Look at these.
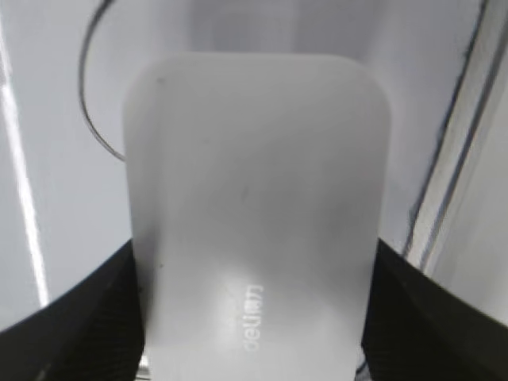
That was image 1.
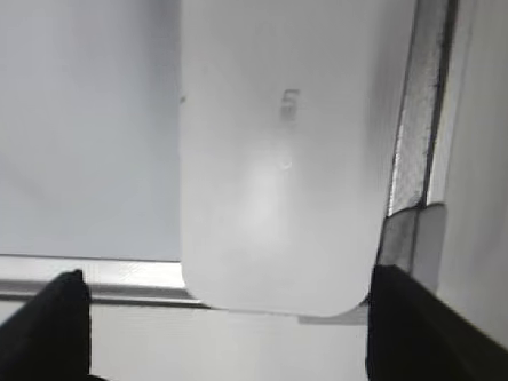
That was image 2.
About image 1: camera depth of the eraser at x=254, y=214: 0.098 meters
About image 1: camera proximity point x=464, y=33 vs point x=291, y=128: point x=291, y=128
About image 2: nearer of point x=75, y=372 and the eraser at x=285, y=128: point x=75, y=372
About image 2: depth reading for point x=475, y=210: 0.211 meters
